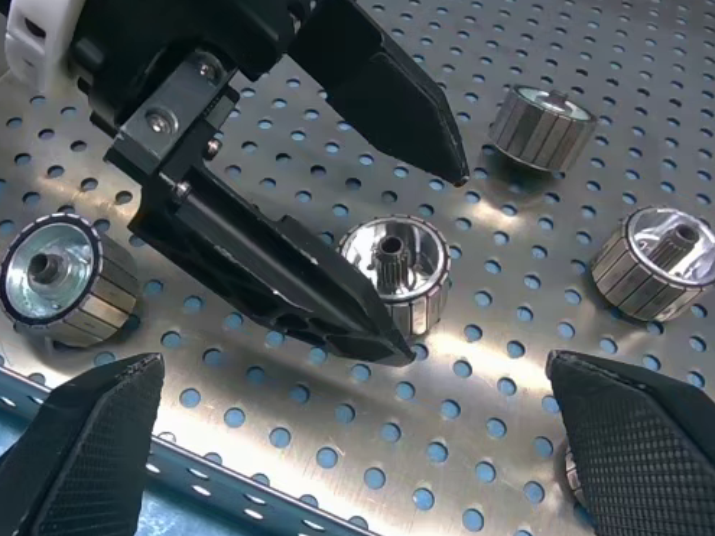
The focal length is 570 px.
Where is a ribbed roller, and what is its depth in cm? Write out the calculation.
Pixel: (540, 129)
Edges: (501, 108), (581, 148)
Apparent size = √((581 - 501)² + (148 - 108)²) = 89 px
Actual size ≈ 3.6 cm
Depth = focal length × actual size / apparent size = 570 × 3.6 / 89 = 23.1 cm
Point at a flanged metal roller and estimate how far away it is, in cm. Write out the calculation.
Pixel: (70, 288)
Edges: (10, 244), (121, 326)
Apparent size = √((121 - 10)² + (326 - 244)²) = 138 px
Actual size ≈ 4.2 cm
Depth = focal length × actual size / apparent size = 570 × 4.2 / 138 = 17.3 cm
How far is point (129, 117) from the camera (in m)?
0.129
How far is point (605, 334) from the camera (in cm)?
21.4
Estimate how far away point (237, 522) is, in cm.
17.2
